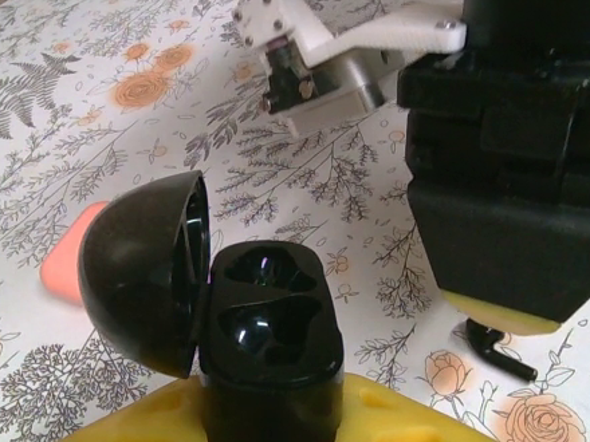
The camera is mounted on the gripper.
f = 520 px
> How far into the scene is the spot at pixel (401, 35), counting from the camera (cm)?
15.5 centimetres
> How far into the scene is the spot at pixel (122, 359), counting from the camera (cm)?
24.1 centimetres
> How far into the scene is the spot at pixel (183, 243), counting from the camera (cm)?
7.5 centimetres
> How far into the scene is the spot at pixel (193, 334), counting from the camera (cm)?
7.6 centimetres
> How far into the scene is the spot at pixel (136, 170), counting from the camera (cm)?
32.4 centimetres
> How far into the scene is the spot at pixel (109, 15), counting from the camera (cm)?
46.8 centimetres
